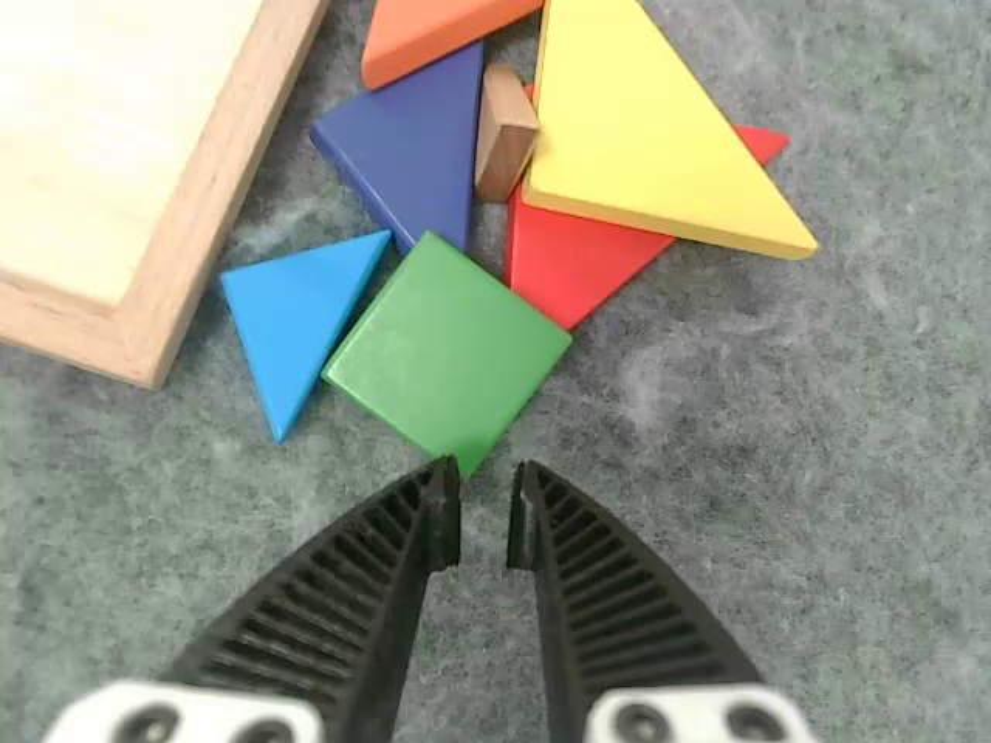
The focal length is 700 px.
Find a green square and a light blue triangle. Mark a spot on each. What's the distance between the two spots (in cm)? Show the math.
Green square: pixel (449, 355), depth ≈ 13.3 cm
Light blue triangle: pixel (290, 302), depth ≈ 13.3 cm
Offset across the image ≈ 3.2 cm
Depth offset = 13.3 − 13.3 = 0.0 cm
Distance = √(offset across the image² + depth offset²) = √(3.2² + 0.0²) = 3.2 cm
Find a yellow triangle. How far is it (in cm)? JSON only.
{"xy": [638, 150], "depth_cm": 15.1}
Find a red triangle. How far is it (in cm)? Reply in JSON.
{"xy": [569, 262], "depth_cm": 15.0}
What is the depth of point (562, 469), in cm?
15.0
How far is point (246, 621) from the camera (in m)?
0.086
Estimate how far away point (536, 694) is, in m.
0.140
